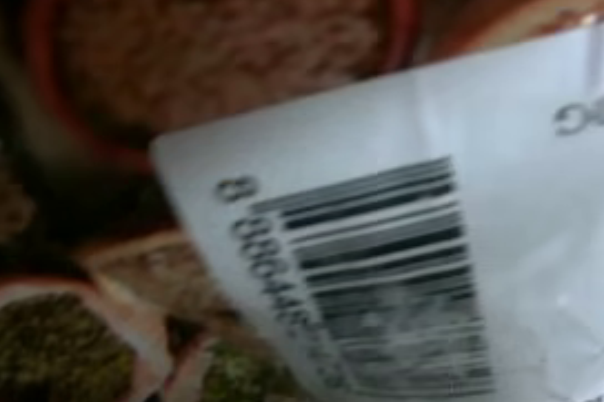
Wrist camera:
Ignore everything else; how wide is the barcode label at (x=369, y=232)? Measure in mm.
around 14 mm
Estimate depth: the barcode label at (x=369, y=232). Measure in mm.
around 58 mm
